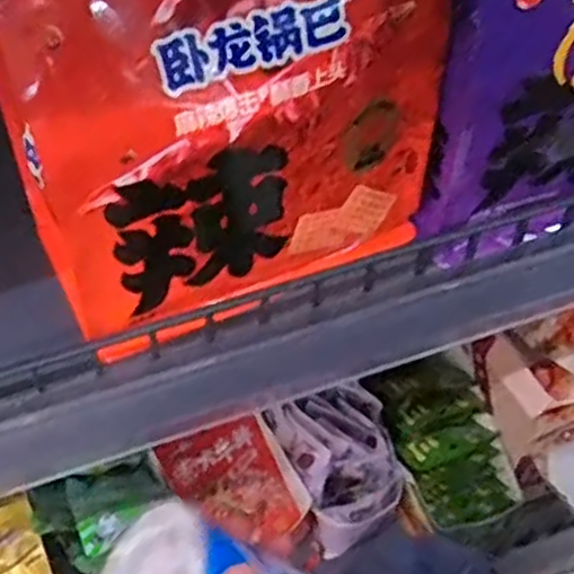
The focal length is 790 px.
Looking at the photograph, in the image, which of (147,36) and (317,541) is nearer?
(147,36)

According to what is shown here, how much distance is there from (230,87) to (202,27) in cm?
2.7

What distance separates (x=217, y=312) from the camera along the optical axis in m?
0.405

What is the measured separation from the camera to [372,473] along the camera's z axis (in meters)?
0.658

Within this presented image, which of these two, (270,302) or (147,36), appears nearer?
(147,36)

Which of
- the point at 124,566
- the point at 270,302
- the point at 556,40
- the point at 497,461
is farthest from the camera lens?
the point at 497,461

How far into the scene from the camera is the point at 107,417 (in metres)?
0.404

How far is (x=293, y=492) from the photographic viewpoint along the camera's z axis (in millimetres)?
717

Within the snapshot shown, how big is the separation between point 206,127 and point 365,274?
0.440 ft

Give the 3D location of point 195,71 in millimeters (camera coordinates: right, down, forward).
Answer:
(-38, -90, 328)

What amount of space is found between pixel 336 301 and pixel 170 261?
0.098 meters

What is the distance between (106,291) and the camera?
380mm

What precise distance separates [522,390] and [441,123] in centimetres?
28.5

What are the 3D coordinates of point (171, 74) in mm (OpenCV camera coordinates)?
(-48, -88, 324)

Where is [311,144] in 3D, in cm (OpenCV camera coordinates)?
(1.1, -6.7, 37.7)

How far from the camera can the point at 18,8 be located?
0.969ft

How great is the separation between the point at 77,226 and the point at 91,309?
5.8 centimetres

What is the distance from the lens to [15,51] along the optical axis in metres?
0.300

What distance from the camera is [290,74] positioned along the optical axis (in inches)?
13.51

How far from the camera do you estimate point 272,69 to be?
0.339 m

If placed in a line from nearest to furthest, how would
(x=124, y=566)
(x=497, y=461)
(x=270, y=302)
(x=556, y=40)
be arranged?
(x=124, y=566) < (x=556, y=40) < (x=270, y=302) < (x=497, y=461)

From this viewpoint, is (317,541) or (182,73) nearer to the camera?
(182,73)

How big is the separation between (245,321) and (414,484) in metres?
0.321
